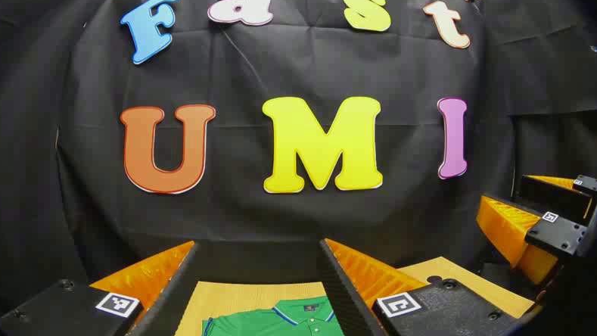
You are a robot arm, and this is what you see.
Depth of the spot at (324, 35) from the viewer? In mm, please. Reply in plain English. The spot at (324, 35) sits about 664 millimetres away.
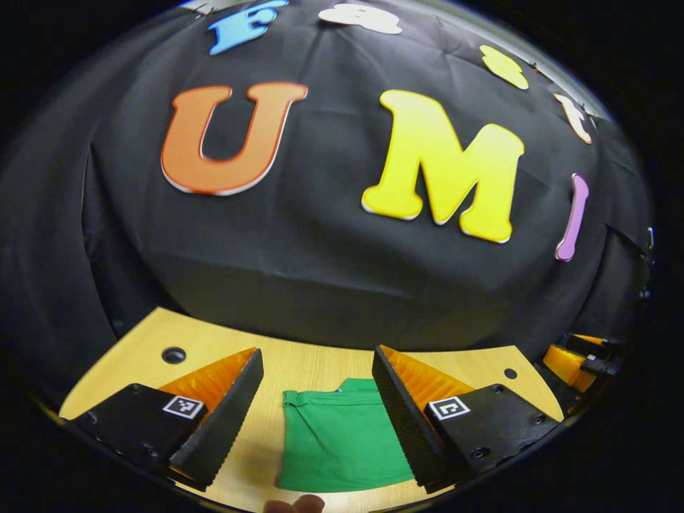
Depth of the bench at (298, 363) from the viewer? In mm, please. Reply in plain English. The bench at (298, 363) sits about 389 millimetres away.
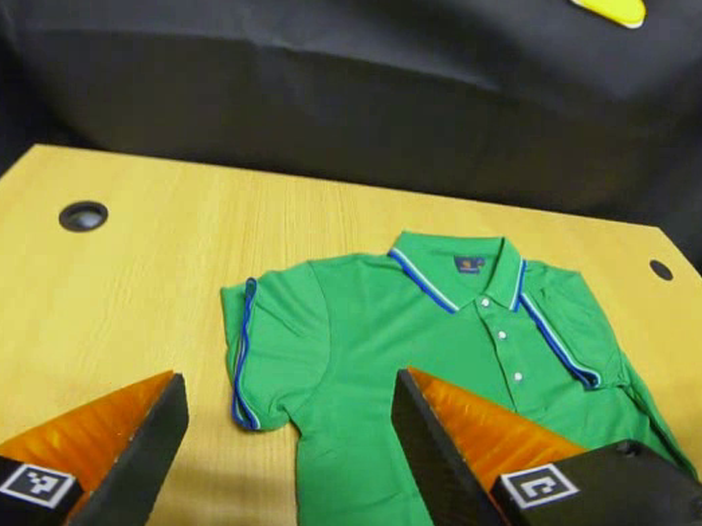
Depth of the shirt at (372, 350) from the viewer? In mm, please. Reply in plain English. The shirt at (372, 350) sits about 334 millimetres away.
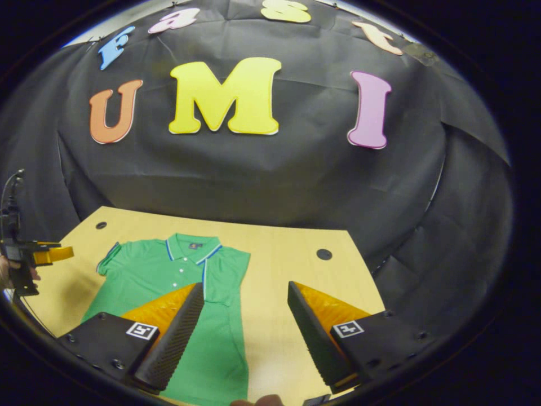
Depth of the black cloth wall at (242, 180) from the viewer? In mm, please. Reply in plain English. The black cloth wall at (242, 180) sits about 573 millimetres away.
